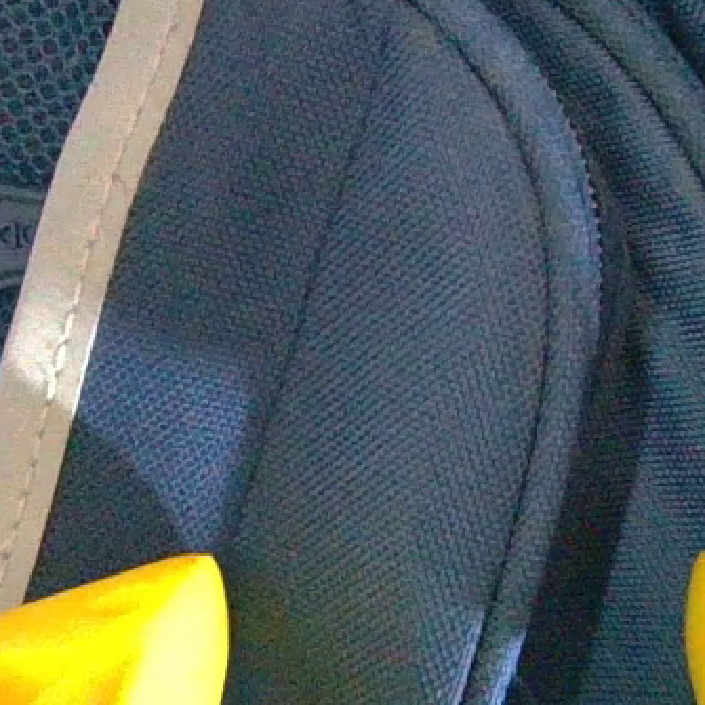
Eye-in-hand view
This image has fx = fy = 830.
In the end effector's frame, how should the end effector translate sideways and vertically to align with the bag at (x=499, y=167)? right 0.005 m and up 0.045 m
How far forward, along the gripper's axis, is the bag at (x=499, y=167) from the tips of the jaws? approx. 0.019 m
